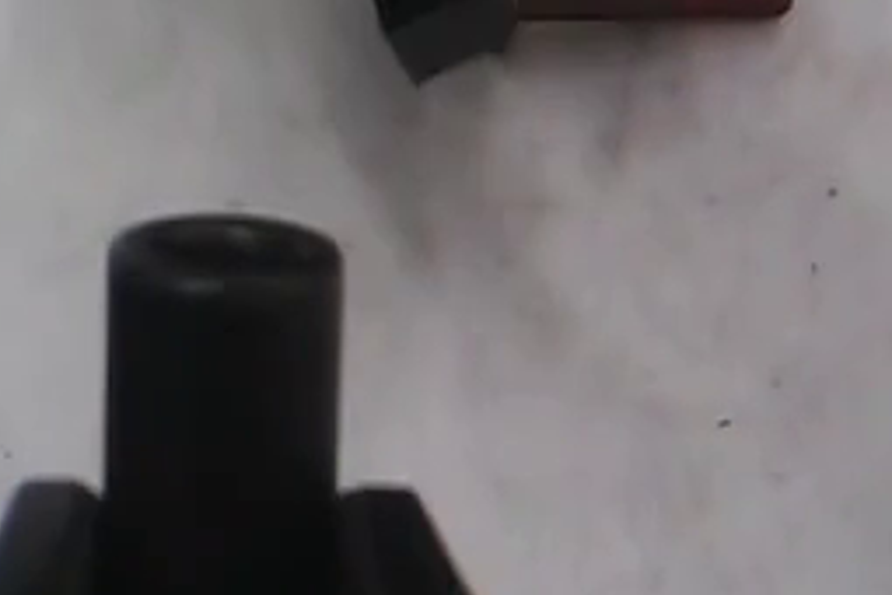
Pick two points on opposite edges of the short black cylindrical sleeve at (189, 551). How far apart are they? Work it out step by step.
Real size ~ 1.5 cm
Edges: (97, 547), (338, 558)
Apparent size = sqrt((338 - 97)**2 + (558 - 547)**2) = 241 px
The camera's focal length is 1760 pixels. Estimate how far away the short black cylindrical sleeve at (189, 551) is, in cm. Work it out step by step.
Depth = focal length * real size / apparent size = 1760 * 1.5 / 241 = 11.0 cm
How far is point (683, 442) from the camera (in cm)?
32.2
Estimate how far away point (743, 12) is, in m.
0.356
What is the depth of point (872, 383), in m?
0.327
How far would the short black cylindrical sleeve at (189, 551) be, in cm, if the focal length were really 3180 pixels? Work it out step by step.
Depth = focal length * real size / apparent size = 3180 * 1.5 / 241 = 19.8 cm
